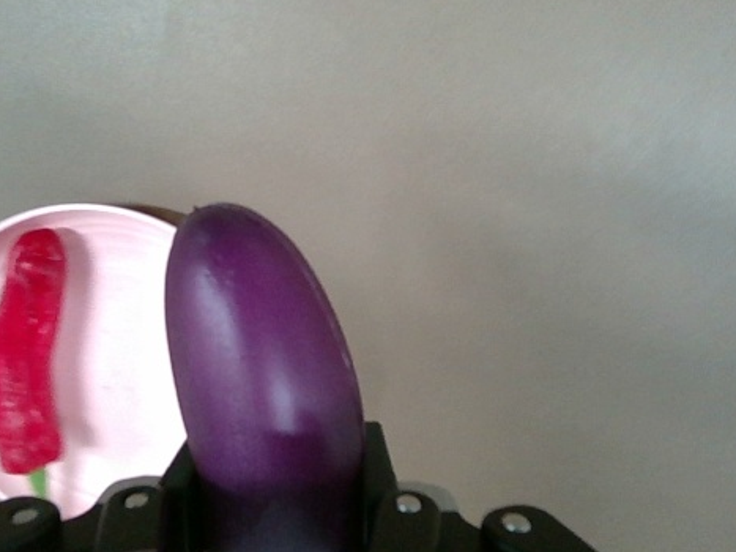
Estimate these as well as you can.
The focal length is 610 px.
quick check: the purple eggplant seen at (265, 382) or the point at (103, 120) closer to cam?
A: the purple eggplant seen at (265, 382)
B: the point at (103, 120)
A

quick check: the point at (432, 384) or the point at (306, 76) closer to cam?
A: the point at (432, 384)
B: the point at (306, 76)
B

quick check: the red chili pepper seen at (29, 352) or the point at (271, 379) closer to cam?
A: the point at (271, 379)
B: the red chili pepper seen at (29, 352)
A

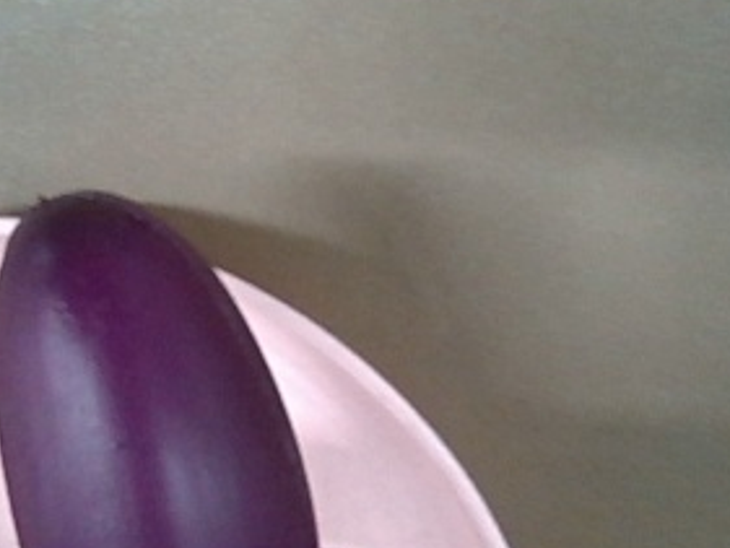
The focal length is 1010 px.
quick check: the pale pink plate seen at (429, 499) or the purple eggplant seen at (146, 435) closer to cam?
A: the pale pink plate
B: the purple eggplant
B

